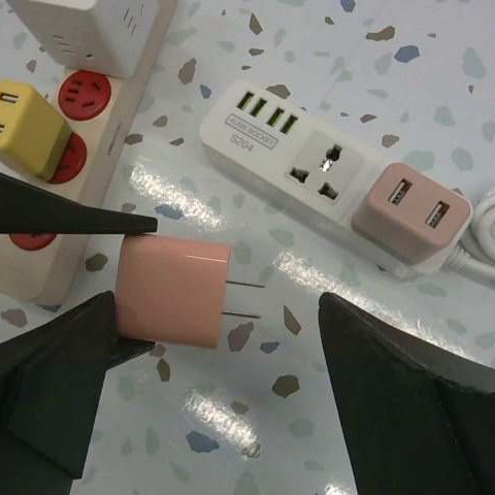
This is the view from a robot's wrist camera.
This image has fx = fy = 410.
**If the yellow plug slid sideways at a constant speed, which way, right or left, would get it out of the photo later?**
right

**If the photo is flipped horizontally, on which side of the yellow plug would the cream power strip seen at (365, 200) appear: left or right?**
left

